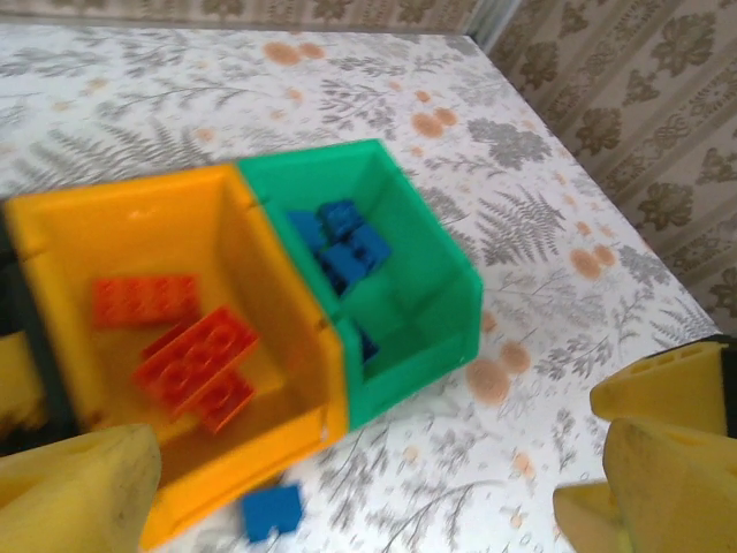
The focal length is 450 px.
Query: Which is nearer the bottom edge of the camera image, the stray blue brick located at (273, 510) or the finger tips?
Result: The stray blue brick located at (273, 510) is closer to the bottom edge than the finger tips.
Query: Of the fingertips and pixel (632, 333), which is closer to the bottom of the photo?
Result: The fingertips are nearer the bottom of the photo than pixel (632, 333).
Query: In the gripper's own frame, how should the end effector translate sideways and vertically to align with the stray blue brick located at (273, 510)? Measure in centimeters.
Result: The gripper should go 5.4 cm left and 14.2 cm down.
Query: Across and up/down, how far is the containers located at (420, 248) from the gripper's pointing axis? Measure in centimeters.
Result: Aligning the claw with the containers located at (420, 248) in the gripper frame takes 3.4 cm right and 5.7 cm down.
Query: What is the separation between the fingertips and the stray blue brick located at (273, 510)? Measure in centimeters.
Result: Looks like 17.5 cm.
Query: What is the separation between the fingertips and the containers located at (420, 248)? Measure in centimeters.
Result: Looks like 25.5 cm.
